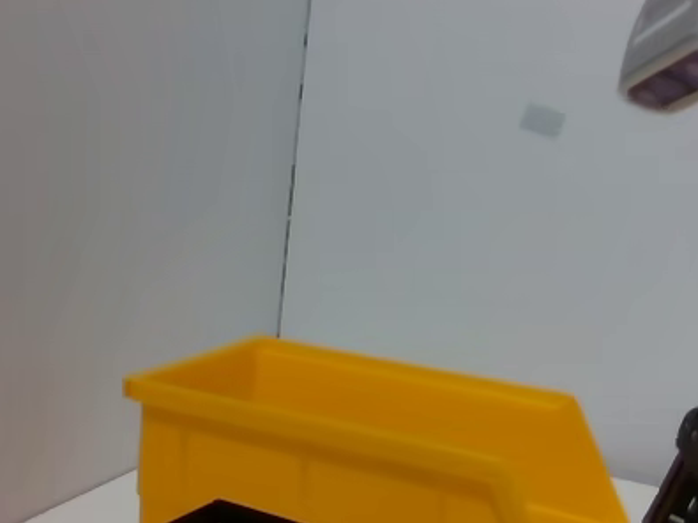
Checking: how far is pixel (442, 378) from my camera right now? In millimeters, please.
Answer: 576 mm
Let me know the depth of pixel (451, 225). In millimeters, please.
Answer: 871 mm
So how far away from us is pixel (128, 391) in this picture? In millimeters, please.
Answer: 503 mm
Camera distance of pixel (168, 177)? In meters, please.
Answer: 0.714 m
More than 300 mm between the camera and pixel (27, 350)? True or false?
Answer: True
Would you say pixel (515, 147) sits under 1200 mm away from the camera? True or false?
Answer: True
